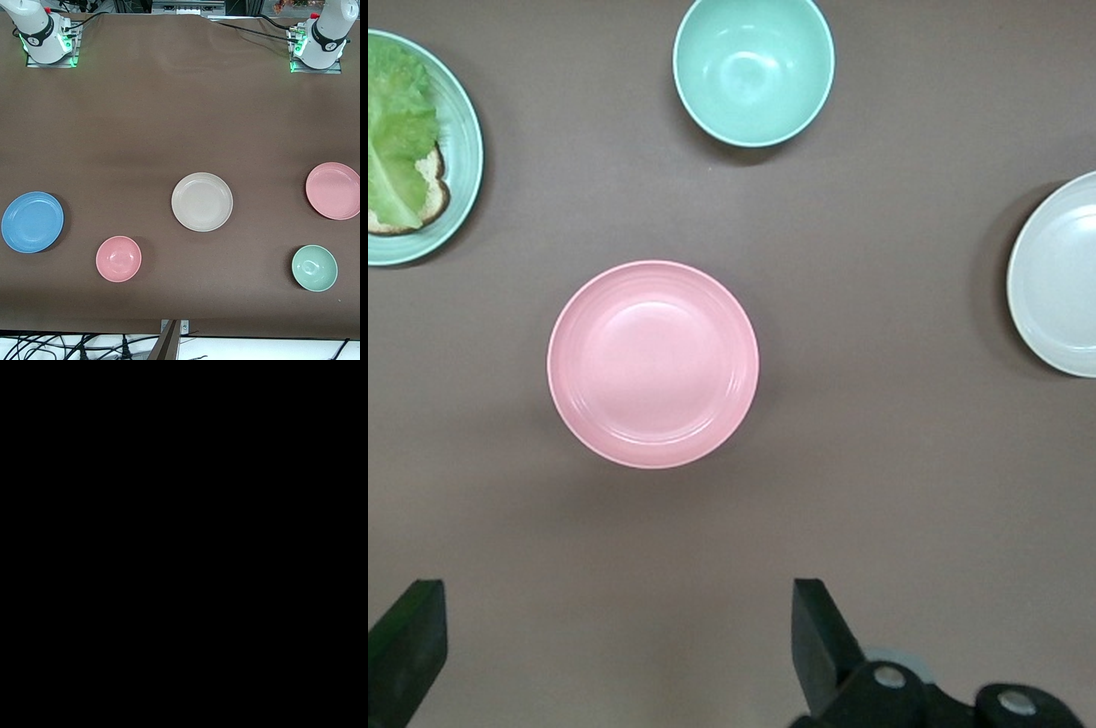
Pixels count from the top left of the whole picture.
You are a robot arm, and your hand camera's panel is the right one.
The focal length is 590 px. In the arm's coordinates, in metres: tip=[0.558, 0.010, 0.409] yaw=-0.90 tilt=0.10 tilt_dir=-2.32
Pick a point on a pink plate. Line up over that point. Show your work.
Pink plate: at (653, 364)
Spot straight below the gripper: (640, 354)
Error right in the image ≈ 0.013 m
Error up in the image ≈ -0.010 m
Image right, in the arm's axes = (cos(yaw), sin(yaw)) = (cos(-0.90), sin(-0.90)) = (0.622, -0.783)
Image up, in the arm's axes = (-sin(yaw), cos(yaw)) = (0.783, 0.622)
Move = error right × image right + error up × image up = 0.013 × (0.622, -0.783) + (-0.010) × (0.783, 0.622) = (0.000, -0.016) m
New position = tip + move = (0.558, 0.010) + (0.000, -0.016) = (0.558, -0.006) m
Distance to move = √(0.000² + (-0.016)²) = 0.016 m
Lined up already (within 0.02 m)? 0.016 < 0.02, so yes
